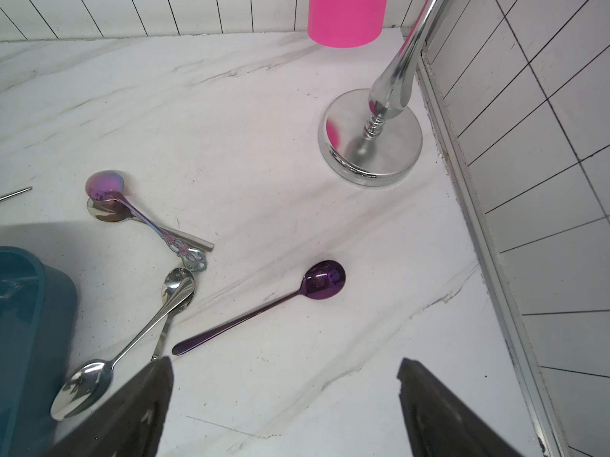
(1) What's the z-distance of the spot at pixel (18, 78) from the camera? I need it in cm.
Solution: 36.6 centimeters.
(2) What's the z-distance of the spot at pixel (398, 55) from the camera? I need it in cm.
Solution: 25.9 centimeters.
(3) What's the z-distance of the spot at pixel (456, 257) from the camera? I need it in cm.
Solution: 34.5 centimeters.
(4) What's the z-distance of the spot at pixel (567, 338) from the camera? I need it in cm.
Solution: 32.1 centimeters.
